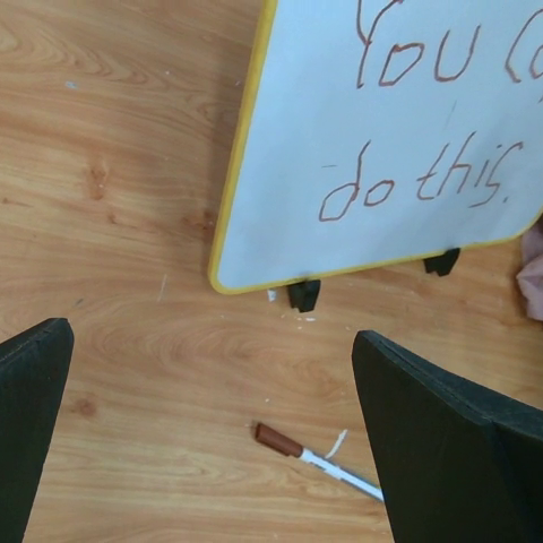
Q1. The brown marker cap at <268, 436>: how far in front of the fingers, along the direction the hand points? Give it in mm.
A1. 67 mm

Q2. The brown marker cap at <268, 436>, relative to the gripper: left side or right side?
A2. right

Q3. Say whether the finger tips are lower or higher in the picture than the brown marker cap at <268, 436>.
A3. higher

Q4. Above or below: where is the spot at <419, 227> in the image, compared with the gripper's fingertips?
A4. above

